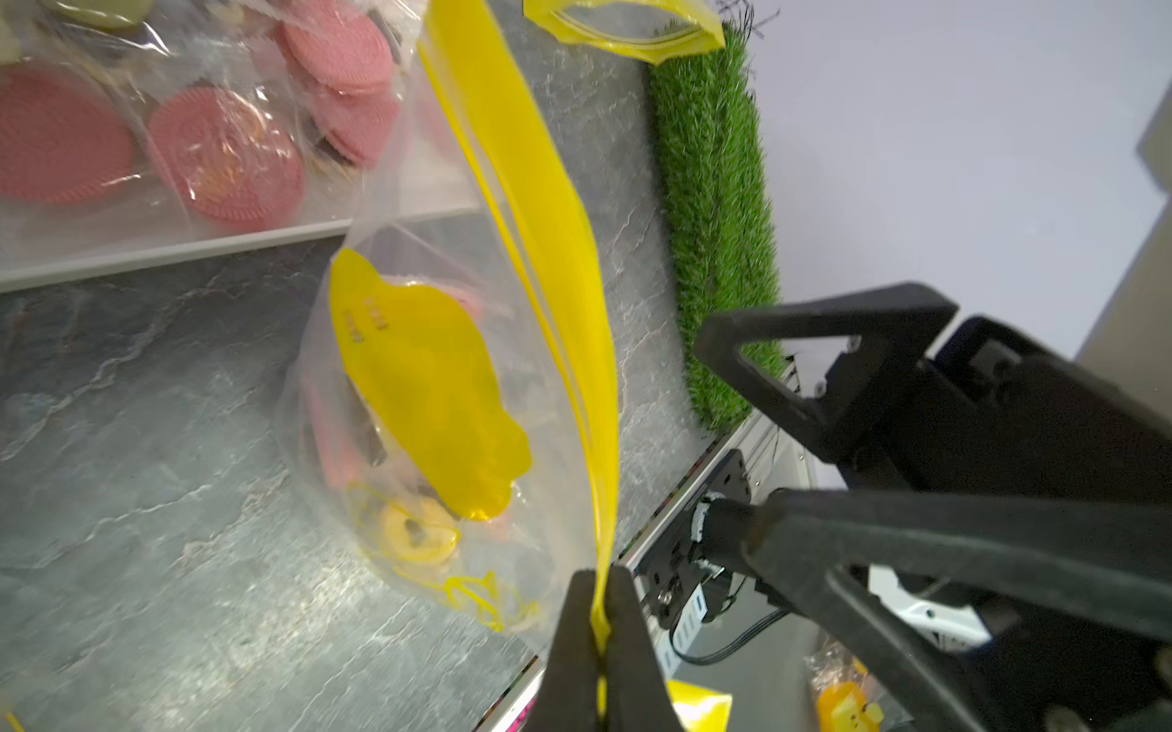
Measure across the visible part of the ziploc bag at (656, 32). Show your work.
Actual size ≈ 13.8 cm
Endpoints: (549, 32), (722, 32)
Size in pixels = 722 − 549 = 173 px
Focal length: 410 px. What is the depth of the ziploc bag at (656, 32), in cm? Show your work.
Depth = focal length × actual size / size in pixels = 410 × 13.8 / 173 = 32.7 cm
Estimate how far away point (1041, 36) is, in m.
0.375
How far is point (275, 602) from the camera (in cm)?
18.3
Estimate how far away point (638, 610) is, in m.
0.080
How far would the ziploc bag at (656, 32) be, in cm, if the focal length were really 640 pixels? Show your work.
Depth = focal length × actual size / size in pixels = 640 × 13.8 / 173 = 51.1 cm
